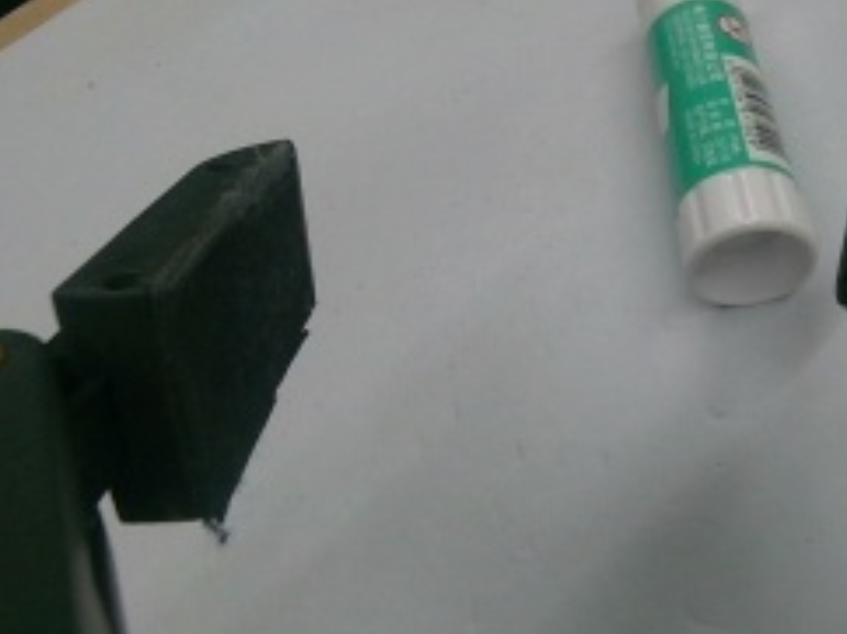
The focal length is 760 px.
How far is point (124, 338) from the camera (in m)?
0.071
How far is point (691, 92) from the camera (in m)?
0.164
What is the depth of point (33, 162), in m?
0.270
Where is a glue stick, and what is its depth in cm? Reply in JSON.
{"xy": [722, 117], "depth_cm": 15.5}
